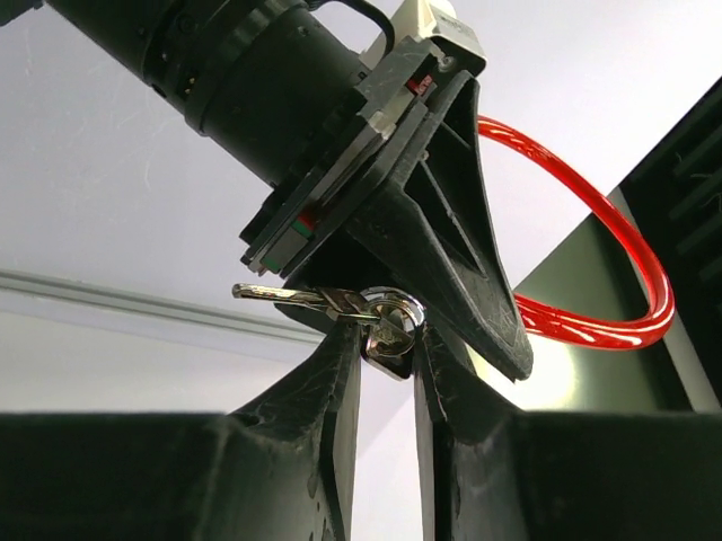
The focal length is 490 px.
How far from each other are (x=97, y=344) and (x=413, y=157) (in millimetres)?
871

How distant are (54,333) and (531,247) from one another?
2.663ft

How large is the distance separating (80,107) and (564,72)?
582 mm

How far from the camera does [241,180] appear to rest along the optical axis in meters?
0.70

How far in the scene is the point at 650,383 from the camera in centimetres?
163.1

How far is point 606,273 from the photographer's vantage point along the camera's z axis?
78.70 inches

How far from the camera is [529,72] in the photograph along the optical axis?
560mm

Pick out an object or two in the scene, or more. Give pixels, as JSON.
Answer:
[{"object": "silver key ring", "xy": [396, 310]}]

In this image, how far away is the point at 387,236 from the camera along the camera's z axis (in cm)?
13.8

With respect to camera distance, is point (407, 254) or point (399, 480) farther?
point (399, 480)

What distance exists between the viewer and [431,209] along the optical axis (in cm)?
15.4

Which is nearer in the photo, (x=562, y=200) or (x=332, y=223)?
(x=332, y=223)

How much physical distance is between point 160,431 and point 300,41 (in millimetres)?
150

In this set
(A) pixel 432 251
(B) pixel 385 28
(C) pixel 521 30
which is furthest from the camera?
(C) pixel 521 30

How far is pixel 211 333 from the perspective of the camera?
94.3cm

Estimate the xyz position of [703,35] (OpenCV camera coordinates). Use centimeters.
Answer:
(38.6, -26.6, 51.8)

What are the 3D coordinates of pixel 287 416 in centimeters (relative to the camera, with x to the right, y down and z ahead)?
(-1.1, 2.2, 7.5)

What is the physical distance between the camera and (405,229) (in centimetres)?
13.6
